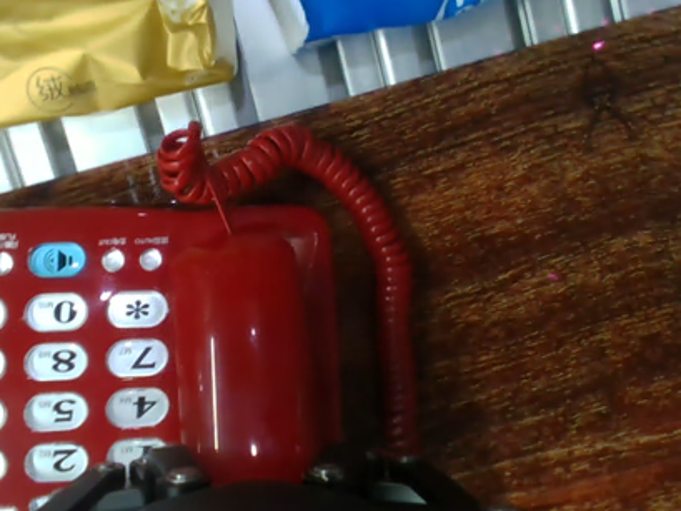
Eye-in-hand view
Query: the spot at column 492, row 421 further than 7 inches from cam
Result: Yes.
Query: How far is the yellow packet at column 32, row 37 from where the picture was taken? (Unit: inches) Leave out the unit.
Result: 10.4
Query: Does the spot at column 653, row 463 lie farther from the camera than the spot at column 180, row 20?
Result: Yes.
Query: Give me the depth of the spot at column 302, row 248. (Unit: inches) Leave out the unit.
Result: 11.8
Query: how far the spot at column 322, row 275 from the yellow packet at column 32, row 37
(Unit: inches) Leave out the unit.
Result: 5.6
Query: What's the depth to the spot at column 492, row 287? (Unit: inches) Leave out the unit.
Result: 13.2
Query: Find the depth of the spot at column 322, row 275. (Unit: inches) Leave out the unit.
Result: 11.9
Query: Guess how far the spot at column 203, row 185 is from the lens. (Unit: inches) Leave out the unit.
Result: 11.0
